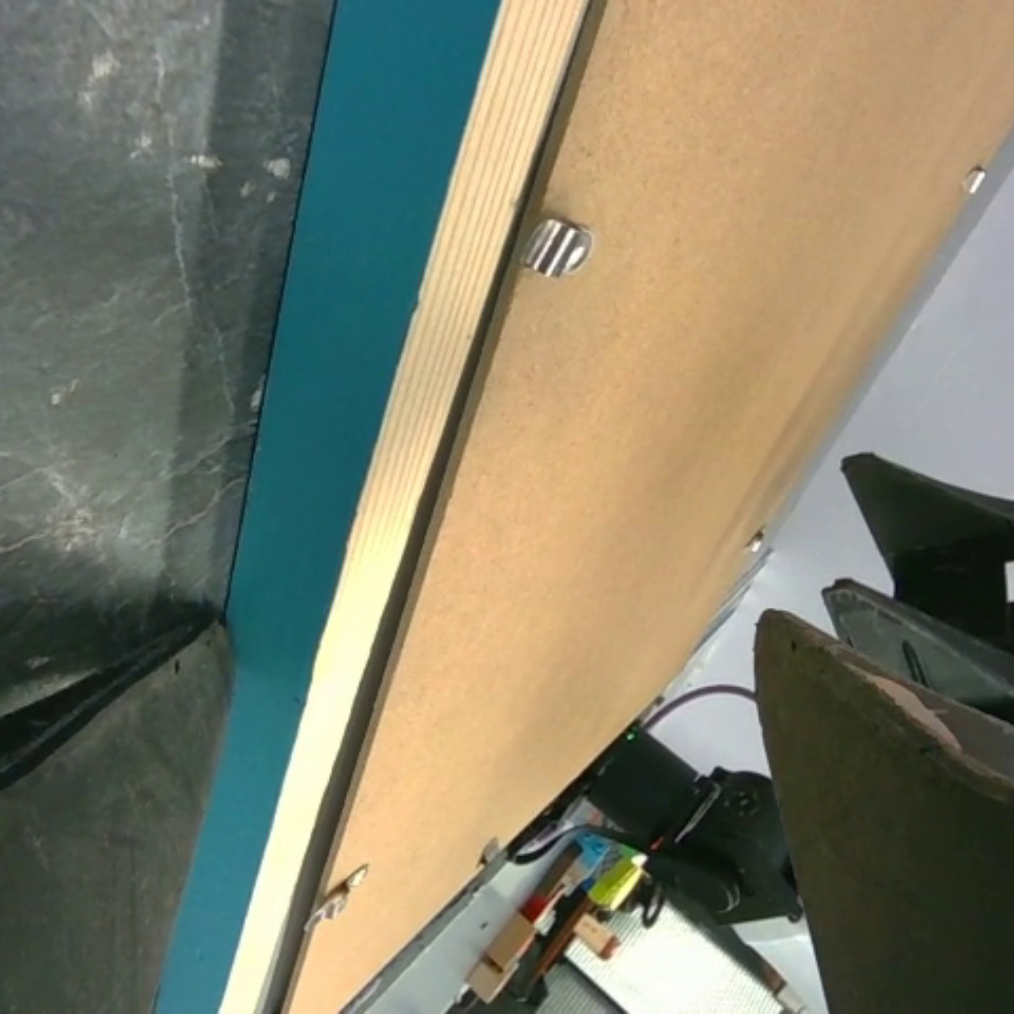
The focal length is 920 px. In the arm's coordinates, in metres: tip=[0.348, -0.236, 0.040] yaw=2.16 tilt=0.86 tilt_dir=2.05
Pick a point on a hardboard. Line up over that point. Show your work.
Hardboard: pixel (782, 125)
Going straight down, the gripper lands at: (402, 561)
Gap right in the image ≈ 0.128 m
Gap up in the image ≈ 0.018 m
Image right, in the arm's axes = (cos(yaw), sin(yaw)) = (cos(2.16), sin(2.16)) = (-0.556, 0.831)
Image up, in the arm's axes = (-sin(yaw), cos(yaw)) = (-0.831, -0.556)
Move = gap right · image right + gap up · image up = 0.128 · (-0.556, 0.831) + 0.018 · (-0.831, -0.556) = (-0.086, 0.096) m
Goal = tip + move = (0.348, -0.236) + (-0.086, 0.096) = (0.262, -0.140) m
Length of the move = √((-0.086)² + 0.096²) = 0.129 m
Lined up to begin with (within 0.02 m)? 0.129 ≥ 0.02, so no
